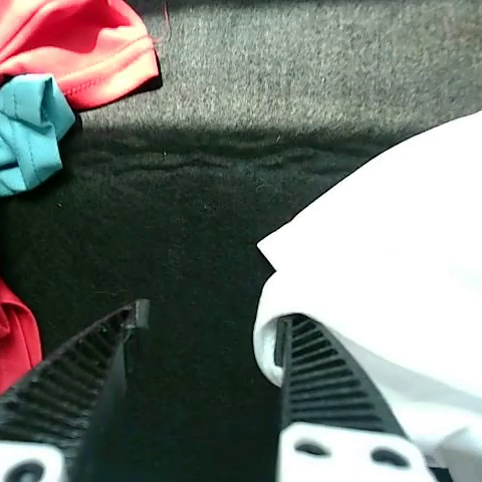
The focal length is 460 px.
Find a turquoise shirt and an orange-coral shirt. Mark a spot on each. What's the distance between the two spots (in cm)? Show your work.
Turquoise shirt: pixel (22, 132), depth ≈ 20.6 cm
Orange-coral shirt: pixel (42, 45), depth ≈ 20.8 cm
Offset across the image ≈ 4.0 cm
Depth offset = 20.8 - 20.6 = 0.2 cm
Straight-line distance = sqrt(offset across the image^2 + depth offset^2) = sqrt(4.0^2 + 0.2^2) = 4.0 cm
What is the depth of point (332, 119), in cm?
19.1
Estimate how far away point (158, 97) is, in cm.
21.0
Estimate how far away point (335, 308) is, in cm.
15.0
